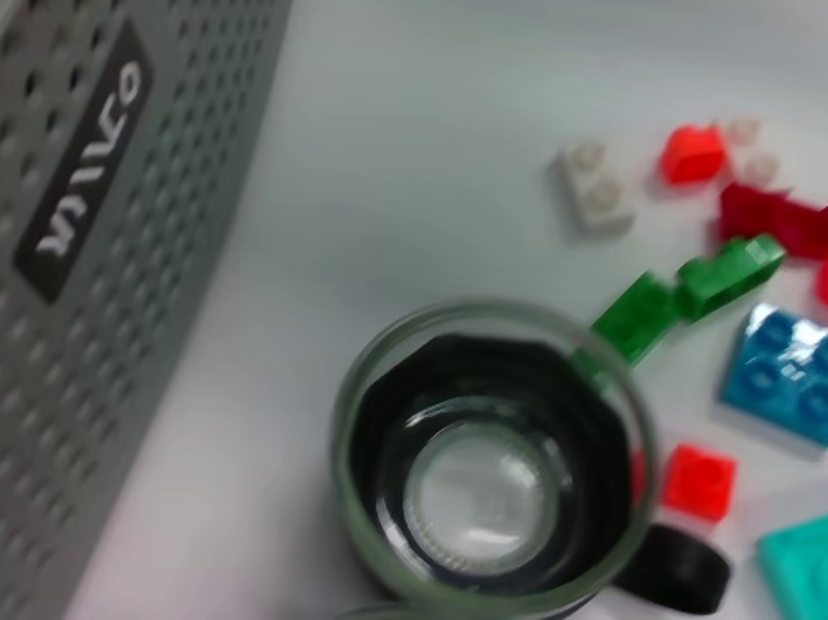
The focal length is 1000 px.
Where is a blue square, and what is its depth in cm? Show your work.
Pixel: (794, 371)
Edges: (775, 422), (815, 324)
Apparent size = √((815 − 775)² + (422 − 324)²) = 106 px
Actual size ≈ 3.1 cm
Distance from the camera = focal length × actual size / apparent size = 1000 × 3.1 / 106 = 29.2 cm
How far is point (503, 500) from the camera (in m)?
0.265
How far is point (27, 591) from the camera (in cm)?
21.4
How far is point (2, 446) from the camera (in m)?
0.187
